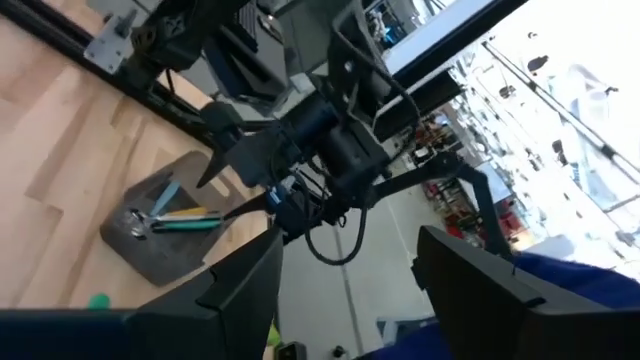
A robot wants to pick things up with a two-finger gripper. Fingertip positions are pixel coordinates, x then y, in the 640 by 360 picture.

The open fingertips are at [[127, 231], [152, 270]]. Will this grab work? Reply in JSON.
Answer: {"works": false, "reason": "too_narrow"}

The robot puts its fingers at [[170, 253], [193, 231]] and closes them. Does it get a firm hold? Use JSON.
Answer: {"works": false, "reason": "misses"}

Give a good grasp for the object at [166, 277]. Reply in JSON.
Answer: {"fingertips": [[131, 271], [152, 228]]}

